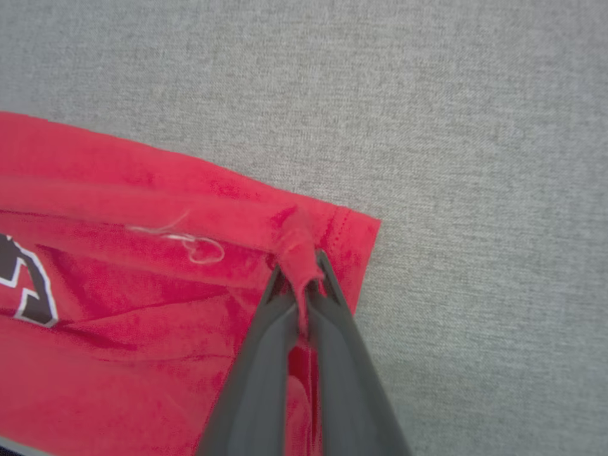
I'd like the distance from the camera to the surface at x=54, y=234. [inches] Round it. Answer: 5 in.
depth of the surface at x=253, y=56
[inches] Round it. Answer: 5 in.
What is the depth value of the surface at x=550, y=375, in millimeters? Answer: 120 mm.
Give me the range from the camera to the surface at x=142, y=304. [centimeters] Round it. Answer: 13 cm.
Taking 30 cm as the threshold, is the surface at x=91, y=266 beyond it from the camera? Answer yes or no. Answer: No.
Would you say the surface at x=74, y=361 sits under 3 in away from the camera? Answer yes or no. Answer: No.
